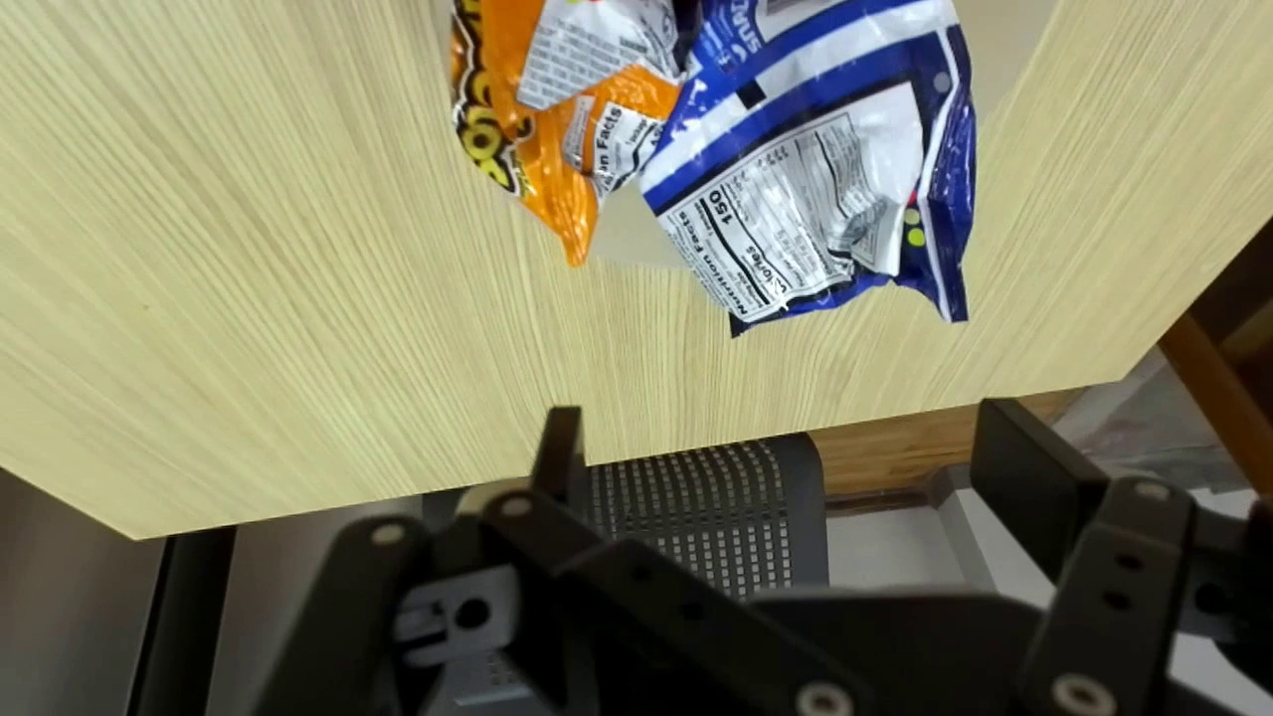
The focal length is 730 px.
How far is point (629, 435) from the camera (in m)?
0.627
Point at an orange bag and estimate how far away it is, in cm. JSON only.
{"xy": [563, 68], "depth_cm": 19.0}
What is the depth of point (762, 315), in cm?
26.7
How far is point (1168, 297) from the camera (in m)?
0.575
